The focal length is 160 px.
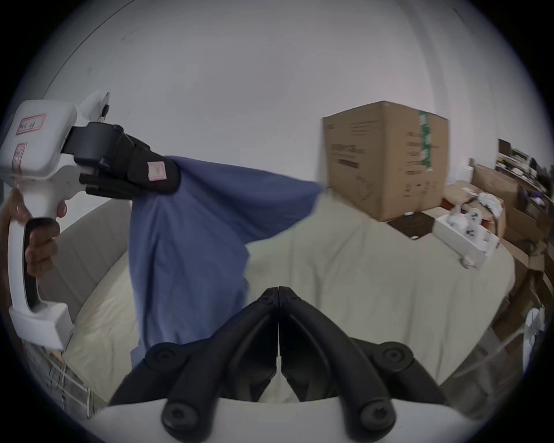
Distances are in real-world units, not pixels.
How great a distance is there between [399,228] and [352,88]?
1022mm

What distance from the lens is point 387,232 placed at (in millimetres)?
544

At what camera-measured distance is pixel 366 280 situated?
38.3 centimetres

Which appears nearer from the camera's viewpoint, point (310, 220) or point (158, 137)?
point (310, 220)

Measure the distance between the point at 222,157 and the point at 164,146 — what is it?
0.44 meters

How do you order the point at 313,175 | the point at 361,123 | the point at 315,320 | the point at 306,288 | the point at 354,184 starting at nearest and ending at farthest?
1. the point at 315,320
2. the point at 306,288
3. the point at 361,123
4. the point at 354,184
5. the point at 313,175

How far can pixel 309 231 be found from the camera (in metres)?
0.65

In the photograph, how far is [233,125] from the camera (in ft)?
2.95

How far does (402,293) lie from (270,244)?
47.0 centimetres

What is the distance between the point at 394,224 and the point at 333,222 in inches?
10.68

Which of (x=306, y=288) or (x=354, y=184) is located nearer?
(x=306, y=288)

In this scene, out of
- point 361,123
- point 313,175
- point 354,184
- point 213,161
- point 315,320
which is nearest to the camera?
point 315,320

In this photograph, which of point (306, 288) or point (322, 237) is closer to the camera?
point (306, 288)

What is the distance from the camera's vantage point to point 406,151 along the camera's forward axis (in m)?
0.49

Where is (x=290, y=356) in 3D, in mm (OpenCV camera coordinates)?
(8, 83, 78)

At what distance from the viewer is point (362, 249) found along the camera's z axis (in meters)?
0.49

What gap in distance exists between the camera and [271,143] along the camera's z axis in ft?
3.24

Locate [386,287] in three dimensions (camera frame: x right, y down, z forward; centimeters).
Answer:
(28.3, 17.2, 34.2)

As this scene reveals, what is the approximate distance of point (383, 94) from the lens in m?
0.84

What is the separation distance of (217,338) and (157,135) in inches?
50.31

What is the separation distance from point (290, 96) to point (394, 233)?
3.220ft

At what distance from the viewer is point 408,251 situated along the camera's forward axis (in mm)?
427

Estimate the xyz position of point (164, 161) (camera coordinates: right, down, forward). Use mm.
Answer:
(-113, -60, 133)
